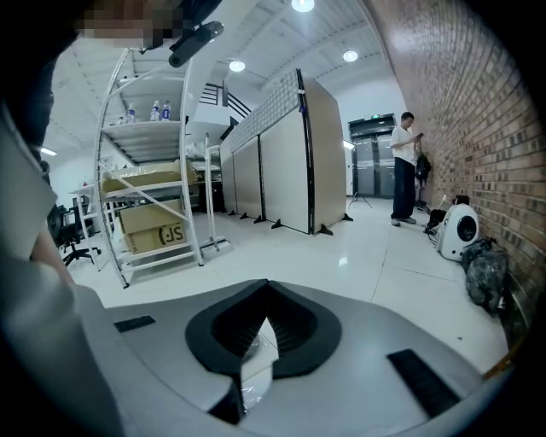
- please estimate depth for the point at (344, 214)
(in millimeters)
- 1700 millimeters
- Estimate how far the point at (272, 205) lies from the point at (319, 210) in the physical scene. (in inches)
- 27.0 inches
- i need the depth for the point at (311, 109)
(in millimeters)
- 1017 millimeters
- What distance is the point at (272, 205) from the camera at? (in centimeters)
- 174.2 centimeters
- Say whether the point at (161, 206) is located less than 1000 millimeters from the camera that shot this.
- Yep
